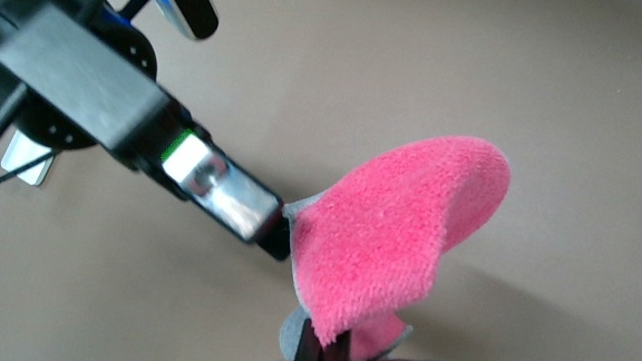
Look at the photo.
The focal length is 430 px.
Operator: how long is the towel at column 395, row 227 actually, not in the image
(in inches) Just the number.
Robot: 3.5
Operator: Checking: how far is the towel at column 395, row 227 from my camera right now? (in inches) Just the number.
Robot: 6.1
